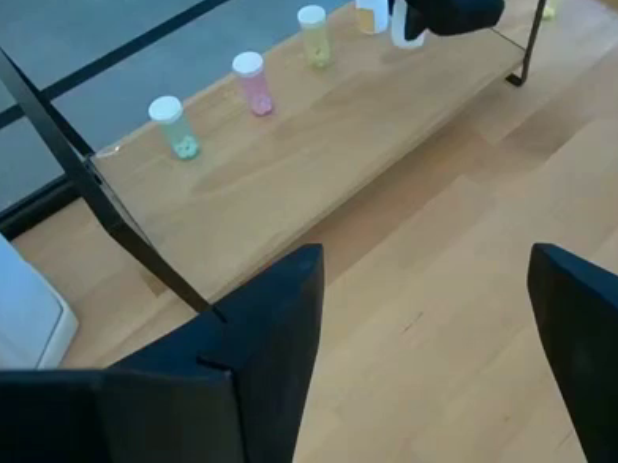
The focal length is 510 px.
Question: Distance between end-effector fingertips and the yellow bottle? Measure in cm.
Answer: 43.1 cm

